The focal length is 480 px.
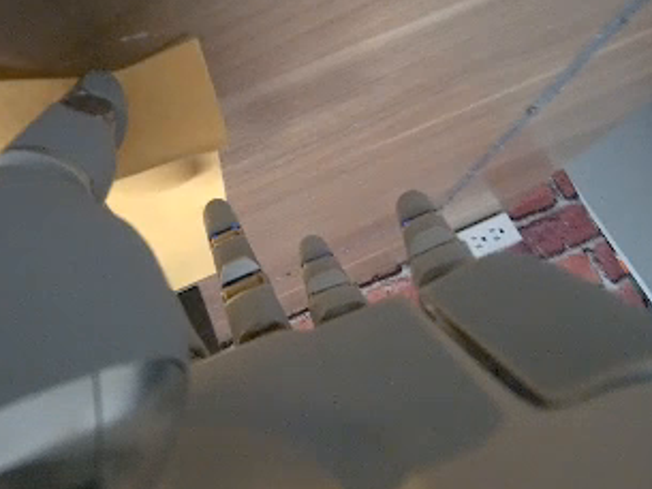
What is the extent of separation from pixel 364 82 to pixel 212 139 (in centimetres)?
11.5

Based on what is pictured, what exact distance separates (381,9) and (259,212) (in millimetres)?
154

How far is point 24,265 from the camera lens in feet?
0.15

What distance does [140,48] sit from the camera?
0.425 ft

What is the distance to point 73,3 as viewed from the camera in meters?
0.11

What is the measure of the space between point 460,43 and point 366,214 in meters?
0.22

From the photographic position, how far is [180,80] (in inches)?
5.22

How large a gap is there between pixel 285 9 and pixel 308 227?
25.2 centimetres

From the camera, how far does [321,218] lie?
396 mm

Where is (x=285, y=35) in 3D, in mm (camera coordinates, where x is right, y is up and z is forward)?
(-15, 69, 167)

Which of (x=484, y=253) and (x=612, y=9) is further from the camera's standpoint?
(x=484, y=253)

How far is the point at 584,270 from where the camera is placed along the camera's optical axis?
2.989 ft

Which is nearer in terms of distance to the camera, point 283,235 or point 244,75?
point 244,75

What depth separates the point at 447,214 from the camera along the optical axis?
0.64 meters

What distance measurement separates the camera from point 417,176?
415mm

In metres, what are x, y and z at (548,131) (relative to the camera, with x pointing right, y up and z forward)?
(0.191, 0.096, 0.490)

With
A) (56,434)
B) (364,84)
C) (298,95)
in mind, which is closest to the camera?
(56,434)

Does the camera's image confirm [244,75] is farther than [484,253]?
No

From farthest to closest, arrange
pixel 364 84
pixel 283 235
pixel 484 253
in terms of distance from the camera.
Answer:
pixel 484 253
pixel 283 235
pixel 364 84

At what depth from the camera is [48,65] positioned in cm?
11.9

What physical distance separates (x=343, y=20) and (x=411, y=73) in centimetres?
7.6

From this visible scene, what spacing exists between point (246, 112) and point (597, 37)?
239 millimetres

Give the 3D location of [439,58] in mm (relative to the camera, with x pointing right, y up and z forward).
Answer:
(52, 84, 247)
